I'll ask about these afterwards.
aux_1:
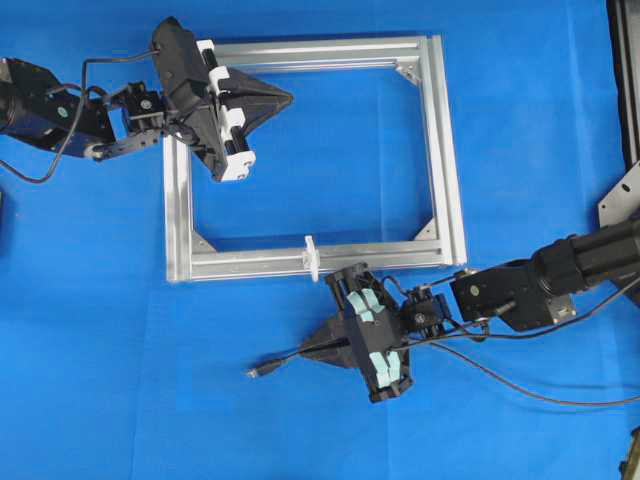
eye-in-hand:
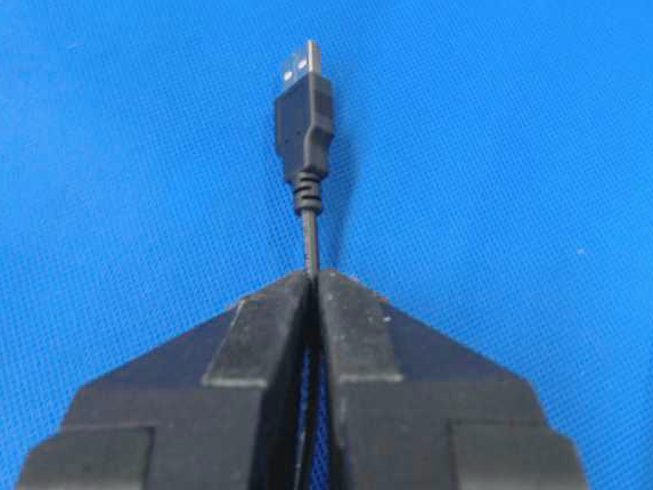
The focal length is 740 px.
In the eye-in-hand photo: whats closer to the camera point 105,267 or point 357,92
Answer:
Point 105,267.
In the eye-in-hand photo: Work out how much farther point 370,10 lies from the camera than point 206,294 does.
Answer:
3.5 centimeters.
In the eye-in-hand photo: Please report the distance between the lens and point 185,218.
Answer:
16.2 centimeters.
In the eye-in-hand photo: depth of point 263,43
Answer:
18.5 centimeters.
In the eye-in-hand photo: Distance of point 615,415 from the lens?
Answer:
15.0 centimeters.
